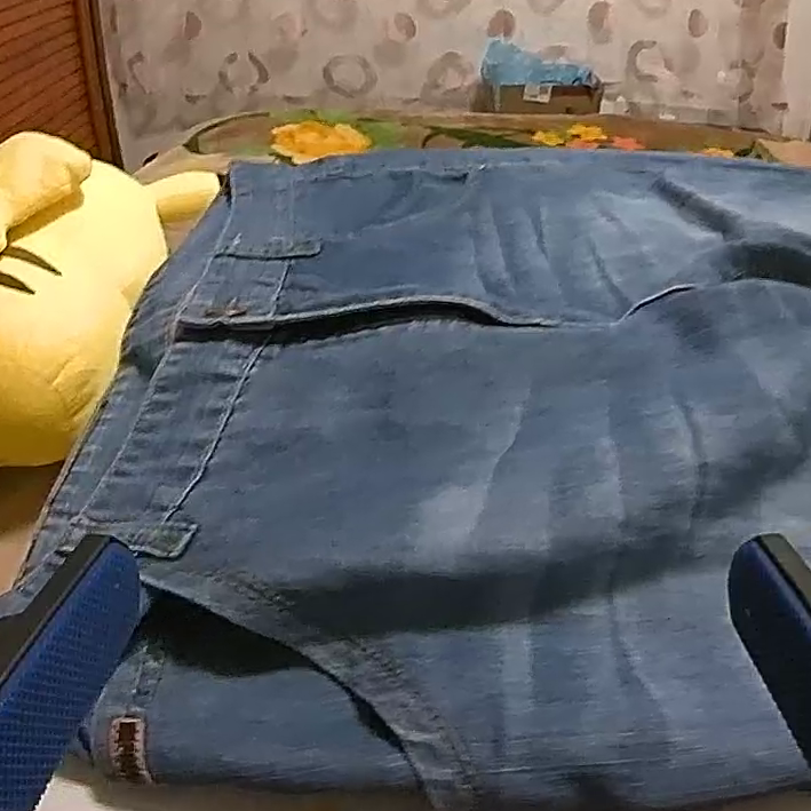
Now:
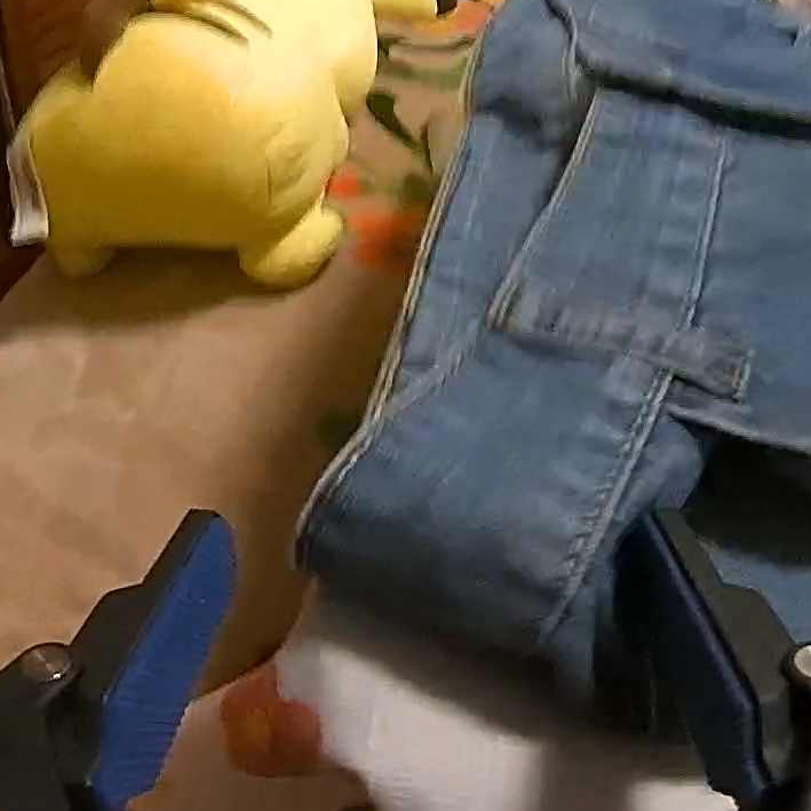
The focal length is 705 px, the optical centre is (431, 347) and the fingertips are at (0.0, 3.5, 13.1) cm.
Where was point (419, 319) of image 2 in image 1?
[38, 540]
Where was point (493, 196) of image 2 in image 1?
[109, 439]
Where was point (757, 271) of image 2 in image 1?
[247, 471]
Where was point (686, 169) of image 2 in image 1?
[217, 395]
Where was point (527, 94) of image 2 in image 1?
[146, 346]
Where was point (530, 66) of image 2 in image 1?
[153, 320]
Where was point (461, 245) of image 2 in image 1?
[77, 483]
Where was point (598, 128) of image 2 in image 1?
[160, 378]
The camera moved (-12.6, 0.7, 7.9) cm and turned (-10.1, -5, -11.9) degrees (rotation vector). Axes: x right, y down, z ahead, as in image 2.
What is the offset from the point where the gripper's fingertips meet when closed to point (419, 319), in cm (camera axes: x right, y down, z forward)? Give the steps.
In image 1: (38, 540)
Lens distortion: too large to triangulate
Depth by eye: about 15.8 cm
Right of the camera = (x - centre x) * depth / focal length = (419 - 431) * 15.8 / 705 = -0.3 cm
Down from the camera = (y - centre y) * depth / focal length = (319 - 347) * 15.8 / 705 = -0.6 cm
Offset = (right, down, depth) - fingertips = (-0.3, -0.6, 15.8) - (0.0, 3.5, 13.1) = (-0.3, -4.1, 2.7) cm
Between the fingers? no
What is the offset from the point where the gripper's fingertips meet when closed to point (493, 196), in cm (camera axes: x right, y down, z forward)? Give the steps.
In image 1: (109, 439)
Lens distortion: too large to triangulate
Depth by eye: about 19.6 cm
Right of the camera = (x - centre x) * depth / focal length = (493 - 431) * 19.6 / 705 = 1.7 cm
Down from the camera = (y - centre y) * depth / focal length = (196 - 347) * 19.6 / 705 = -4.2 cm
Offset = (right, down, depth) - fingertips = (1.7, -4.2, 19.6) - (0.0, 3.5, 13.1) = (1.7, -7.7, 6.5) cm
Between the fingers? no
